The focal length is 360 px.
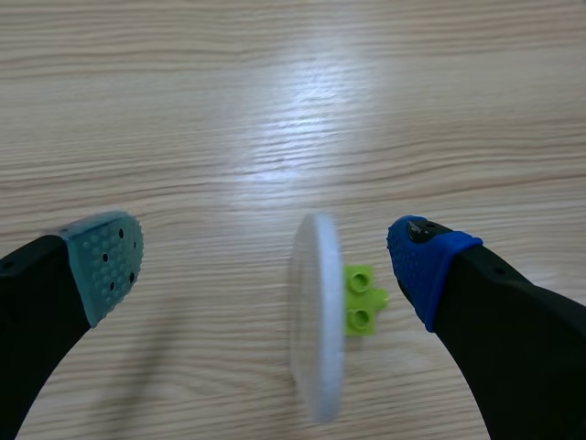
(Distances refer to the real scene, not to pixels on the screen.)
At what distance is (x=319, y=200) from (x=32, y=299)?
14.7cm

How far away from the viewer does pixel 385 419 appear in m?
0.19

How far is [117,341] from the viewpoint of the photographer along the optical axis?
0.18m

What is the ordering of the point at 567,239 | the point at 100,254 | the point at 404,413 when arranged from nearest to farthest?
the point at 100,254 → the point at 404,413 → the point at 567,239

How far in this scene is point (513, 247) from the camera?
20.9cm

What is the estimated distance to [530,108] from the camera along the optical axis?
0.23 metres

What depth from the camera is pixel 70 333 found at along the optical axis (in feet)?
0.30

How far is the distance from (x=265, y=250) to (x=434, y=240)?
114 millimetres

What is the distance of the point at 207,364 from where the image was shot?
18.4cm

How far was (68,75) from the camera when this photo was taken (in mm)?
207

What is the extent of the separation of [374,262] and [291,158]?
76 millimetres

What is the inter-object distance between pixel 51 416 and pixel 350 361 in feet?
0.50

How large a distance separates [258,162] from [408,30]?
0.13 m

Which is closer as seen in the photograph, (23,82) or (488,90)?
(23,82)

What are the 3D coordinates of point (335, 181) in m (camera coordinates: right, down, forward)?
(0.021, -0.021, 0.208)

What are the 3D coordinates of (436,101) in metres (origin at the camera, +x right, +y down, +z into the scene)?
(0.086, -0.073, 0.223)

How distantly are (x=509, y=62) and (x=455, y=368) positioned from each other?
0.642 feet

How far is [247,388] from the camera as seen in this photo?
0.601 feet

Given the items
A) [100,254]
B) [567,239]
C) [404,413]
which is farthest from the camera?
[567,239]

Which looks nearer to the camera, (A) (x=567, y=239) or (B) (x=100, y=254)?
(B) (x=100, y=254)

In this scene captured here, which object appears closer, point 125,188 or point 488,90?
point 125,188

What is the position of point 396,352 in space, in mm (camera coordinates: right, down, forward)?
(52, 72, 192)

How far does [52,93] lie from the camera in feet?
0.67
